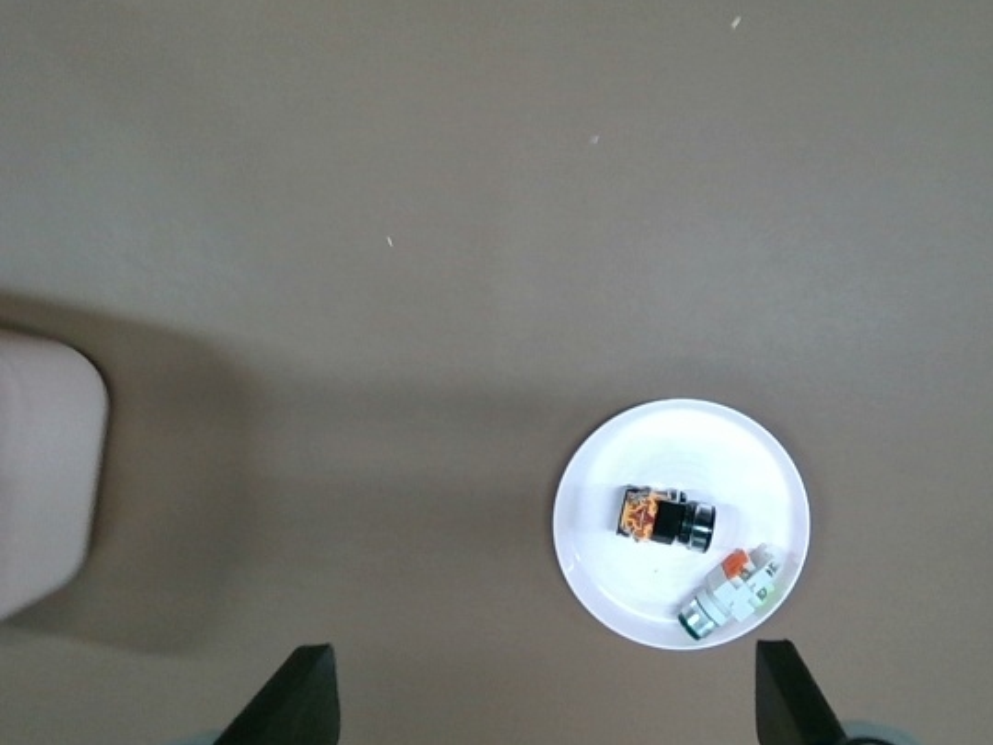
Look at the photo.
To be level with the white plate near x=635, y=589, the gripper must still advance 359 millimeters.
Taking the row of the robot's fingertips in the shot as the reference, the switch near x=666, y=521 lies above it.
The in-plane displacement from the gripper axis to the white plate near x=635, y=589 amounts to 46 millimeters right and 128 millimeters down.
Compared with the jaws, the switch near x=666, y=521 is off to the right.
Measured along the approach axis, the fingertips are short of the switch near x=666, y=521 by 333 millimeters.
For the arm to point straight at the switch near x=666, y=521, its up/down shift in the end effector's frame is 68 millimeters down.
